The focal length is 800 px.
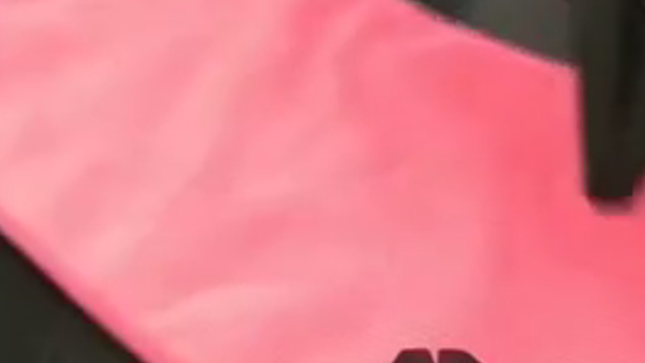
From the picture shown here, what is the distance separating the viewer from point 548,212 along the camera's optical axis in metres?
0.201

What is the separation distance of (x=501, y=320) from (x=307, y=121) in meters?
0.088

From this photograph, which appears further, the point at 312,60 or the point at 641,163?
the point at 312,60

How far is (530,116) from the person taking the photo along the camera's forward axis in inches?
8.77

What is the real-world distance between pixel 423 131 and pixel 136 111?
0.090 meters

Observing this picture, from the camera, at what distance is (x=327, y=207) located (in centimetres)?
21.4

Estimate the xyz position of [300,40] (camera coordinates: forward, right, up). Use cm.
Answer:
(26.2, -0.7, 4.5)

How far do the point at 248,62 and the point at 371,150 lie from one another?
58mm

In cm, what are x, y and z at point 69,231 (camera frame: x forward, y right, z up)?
(22.0, -6.9, -1.4)

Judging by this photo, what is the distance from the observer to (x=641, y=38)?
17.1 cm

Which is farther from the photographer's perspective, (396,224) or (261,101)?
(261,101)

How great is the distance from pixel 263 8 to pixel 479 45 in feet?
0.250

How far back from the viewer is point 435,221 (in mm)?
205

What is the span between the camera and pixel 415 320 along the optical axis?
186 mm

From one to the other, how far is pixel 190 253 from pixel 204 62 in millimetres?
78

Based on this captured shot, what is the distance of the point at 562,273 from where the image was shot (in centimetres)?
18.8

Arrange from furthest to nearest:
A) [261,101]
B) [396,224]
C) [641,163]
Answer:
1. [261,101]
2. [396,224]
3. [641,163]

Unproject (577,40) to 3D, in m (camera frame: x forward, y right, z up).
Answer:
(0.177, 0.057, 0.031)

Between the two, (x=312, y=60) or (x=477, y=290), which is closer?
(x=477, y=290)

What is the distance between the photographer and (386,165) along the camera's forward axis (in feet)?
0.725

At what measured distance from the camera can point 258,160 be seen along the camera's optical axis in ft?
0.754

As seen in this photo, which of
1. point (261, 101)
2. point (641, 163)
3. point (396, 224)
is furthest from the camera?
point (261, 101)

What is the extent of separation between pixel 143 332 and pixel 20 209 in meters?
0.061
